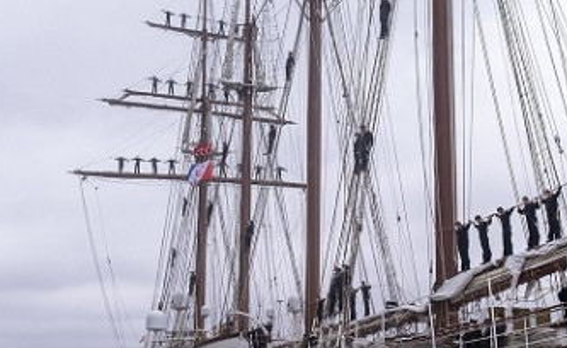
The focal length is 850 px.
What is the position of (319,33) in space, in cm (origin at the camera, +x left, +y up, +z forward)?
(-132, 493, 3077)

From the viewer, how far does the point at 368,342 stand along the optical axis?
19251 mm

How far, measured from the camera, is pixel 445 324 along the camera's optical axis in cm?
1634

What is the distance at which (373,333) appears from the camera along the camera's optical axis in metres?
21.5

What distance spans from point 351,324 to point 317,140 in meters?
10.1

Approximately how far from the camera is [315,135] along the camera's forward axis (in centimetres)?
2945

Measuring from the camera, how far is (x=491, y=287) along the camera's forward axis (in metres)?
15.4

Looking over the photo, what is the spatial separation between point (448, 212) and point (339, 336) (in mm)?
3684

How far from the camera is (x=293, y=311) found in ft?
88.8

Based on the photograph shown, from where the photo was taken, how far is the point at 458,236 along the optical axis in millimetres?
17511

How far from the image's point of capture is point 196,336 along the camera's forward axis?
122 feet

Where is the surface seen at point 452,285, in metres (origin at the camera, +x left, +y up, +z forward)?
(-3.21, -2.12, 15.93)

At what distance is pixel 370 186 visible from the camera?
24.2m

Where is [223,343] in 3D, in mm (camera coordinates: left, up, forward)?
(1874, -5414, 27354)
